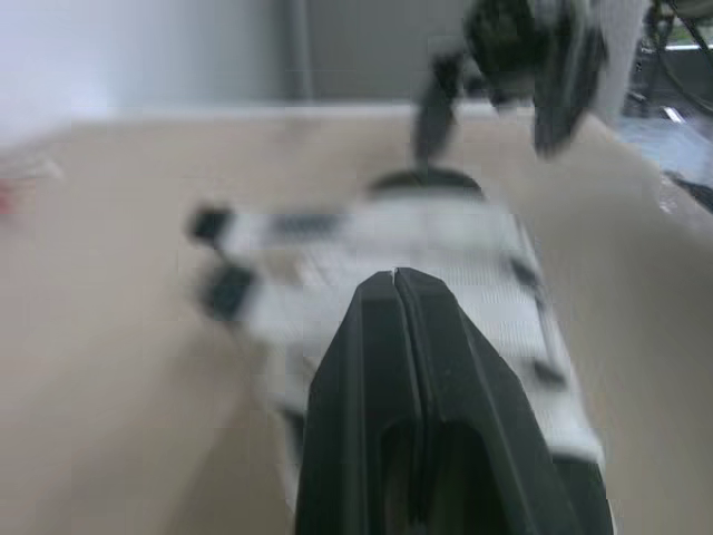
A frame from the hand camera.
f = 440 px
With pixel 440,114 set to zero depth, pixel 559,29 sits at -5.9 centimetres.
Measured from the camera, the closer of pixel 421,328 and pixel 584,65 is pixel 421,328.
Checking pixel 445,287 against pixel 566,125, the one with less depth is pixel 445,287.
